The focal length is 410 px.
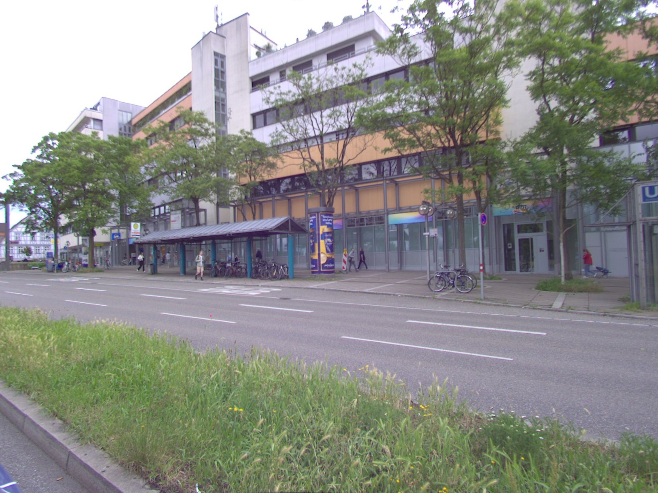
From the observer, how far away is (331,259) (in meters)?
24.2

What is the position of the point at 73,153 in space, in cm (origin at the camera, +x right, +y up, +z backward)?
(-2221, 786, -3423)

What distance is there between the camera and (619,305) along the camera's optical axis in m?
12.6

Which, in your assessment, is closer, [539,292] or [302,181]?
[539,292]

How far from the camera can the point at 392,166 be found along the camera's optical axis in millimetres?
36649

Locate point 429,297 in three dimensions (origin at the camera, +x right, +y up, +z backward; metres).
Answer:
(3.76, -1.86, -15.73)

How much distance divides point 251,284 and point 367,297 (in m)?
8.28

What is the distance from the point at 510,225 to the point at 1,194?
45.0m

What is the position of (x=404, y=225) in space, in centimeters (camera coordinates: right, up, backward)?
(555, 150, -3098)

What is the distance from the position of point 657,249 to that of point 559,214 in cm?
928

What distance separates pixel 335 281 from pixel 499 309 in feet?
37.7

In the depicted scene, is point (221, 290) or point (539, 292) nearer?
point (539, 292)

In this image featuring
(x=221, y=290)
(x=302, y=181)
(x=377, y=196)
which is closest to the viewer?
(x=221, y=290)

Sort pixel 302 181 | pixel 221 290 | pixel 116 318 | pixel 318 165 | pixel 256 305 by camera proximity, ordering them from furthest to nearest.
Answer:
pixel 302 181, pixel 318 165, pixel 221 290, pixel 256 305, pixel 116 318

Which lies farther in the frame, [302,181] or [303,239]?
[302,181]

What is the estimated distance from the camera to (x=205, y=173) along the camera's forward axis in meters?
35.6

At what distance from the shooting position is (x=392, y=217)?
94.4ft

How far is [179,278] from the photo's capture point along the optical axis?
2791 cm

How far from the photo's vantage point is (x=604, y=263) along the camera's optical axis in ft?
80.3

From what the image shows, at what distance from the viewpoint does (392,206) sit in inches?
1232

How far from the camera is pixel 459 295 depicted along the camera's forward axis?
16.1m

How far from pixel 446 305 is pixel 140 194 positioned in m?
32.1

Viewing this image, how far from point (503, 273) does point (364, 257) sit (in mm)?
9519
